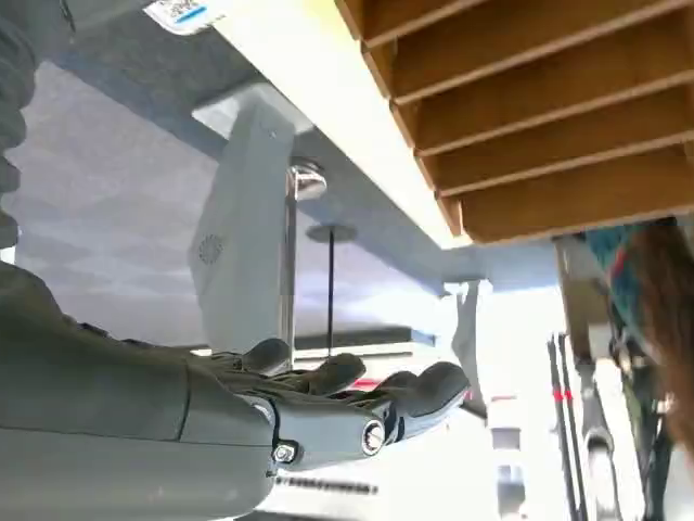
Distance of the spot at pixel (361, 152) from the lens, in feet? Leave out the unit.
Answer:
1.3
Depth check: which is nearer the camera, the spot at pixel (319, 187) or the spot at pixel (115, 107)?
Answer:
spot at pixel (115, 107)
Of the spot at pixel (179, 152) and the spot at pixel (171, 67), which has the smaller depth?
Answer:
spot at pixel (171, 67)
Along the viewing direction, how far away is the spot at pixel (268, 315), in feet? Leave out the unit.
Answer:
4.6
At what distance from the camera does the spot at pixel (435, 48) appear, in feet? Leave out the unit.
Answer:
0.6
